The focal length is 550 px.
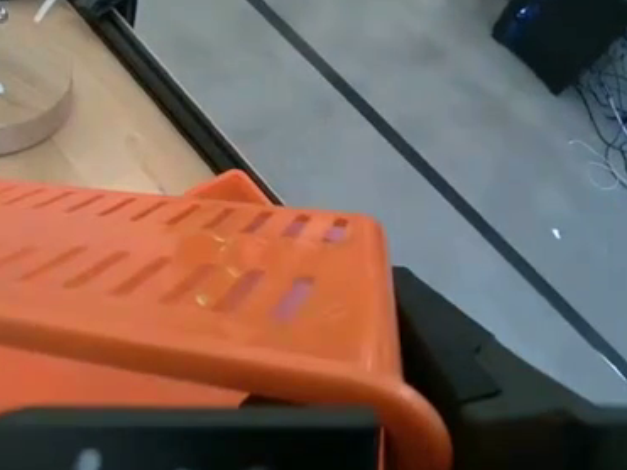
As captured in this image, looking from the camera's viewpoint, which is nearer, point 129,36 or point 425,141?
point 129,36

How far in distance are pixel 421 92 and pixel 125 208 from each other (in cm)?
199.5

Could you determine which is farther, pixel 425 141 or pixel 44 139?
pixel 425 141

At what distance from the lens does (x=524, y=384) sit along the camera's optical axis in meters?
0.065

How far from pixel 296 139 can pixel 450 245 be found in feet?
1.848

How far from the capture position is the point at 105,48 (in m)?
0.518

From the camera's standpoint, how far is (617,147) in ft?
7.674

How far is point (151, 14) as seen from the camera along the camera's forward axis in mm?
1685

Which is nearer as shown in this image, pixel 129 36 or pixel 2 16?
pixel 2 16

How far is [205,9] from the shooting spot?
179.8cm

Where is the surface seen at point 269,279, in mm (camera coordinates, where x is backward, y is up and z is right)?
(-85, -7, -7)

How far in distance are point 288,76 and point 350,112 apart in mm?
237

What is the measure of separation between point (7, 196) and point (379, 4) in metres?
2.334

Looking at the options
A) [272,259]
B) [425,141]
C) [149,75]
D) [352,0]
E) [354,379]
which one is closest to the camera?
[354,379]

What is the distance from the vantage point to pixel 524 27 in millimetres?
2356

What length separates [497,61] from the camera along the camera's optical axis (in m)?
2.339

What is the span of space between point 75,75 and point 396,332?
0.494 m

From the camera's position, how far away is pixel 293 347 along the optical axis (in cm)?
6.5

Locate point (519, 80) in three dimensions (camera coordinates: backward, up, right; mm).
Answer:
(-2333, 675, 901)

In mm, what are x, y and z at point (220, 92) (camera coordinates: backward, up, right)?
(-1615, 427, -277)

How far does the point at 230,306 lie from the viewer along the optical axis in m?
0.075

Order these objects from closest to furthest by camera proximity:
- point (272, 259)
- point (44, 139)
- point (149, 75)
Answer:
point (272, 259) → point (44, 139) → point (149, 75)

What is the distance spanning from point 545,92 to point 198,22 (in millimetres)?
1528
